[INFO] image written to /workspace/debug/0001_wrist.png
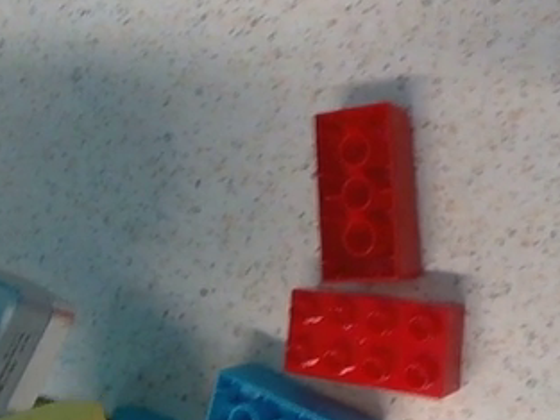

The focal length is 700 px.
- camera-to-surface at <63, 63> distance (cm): 38
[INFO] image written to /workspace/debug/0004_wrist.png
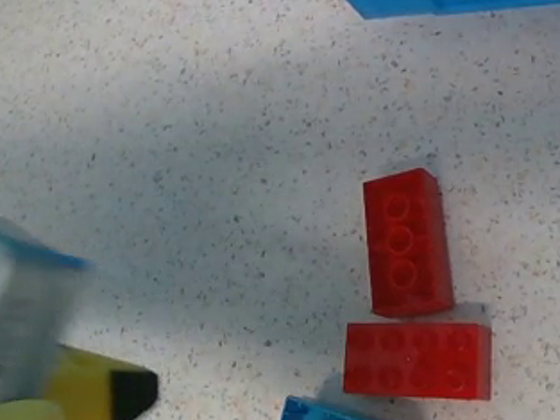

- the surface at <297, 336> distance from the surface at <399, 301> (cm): 7
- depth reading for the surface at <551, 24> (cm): 32
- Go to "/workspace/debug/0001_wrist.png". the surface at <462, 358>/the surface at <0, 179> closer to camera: surface at <462, 358>
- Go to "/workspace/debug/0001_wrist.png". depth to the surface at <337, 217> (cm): 26
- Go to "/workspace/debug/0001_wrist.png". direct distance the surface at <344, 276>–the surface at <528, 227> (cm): 7
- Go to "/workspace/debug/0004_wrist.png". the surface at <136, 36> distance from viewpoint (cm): 50
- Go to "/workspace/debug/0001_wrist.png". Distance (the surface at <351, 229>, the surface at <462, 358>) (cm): 6
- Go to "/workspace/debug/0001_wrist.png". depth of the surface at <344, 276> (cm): 25
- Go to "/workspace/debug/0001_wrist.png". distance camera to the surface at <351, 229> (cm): 26
